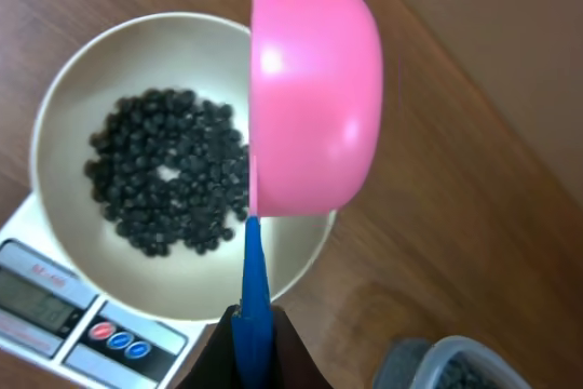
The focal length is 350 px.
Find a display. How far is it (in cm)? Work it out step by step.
Position in the image: (9, 292)
Endpoints: (21, 315), (35, 286)
Span in pixels = √((35 − 21)² + (315 − 286)²) = 32 px
Physical span ≈ 2.0 cm
Distance = focal length × physical span ÷ span in pixels = 350 × 2.0 ÷ 32 = 21.9 cm
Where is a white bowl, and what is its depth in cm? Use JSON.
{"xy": [185, 50], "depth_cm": 20.7}
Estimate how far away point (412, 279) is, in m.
0.378
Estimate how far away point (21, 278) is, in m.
0.222
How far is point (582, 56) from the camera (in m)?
0.343
